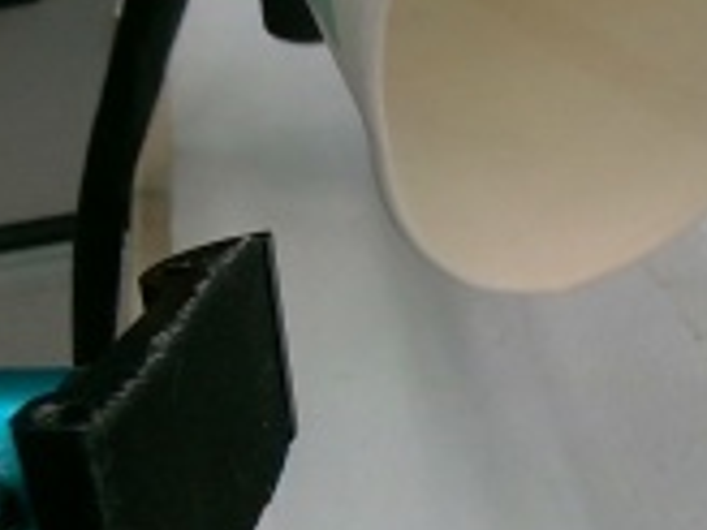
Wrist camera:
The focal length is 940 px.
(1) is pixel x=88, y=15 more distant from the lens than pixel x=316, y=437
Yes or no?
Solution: yes
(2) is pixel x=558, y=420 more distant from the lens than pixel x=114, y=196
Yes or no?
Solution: no
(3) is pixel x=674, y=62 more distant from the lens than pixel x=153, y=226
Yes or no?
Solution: no
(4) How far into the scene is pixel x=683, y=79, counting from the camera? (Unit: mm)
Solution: 141
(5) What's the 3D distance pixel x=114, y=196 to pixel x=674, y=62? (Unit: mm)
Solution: 258
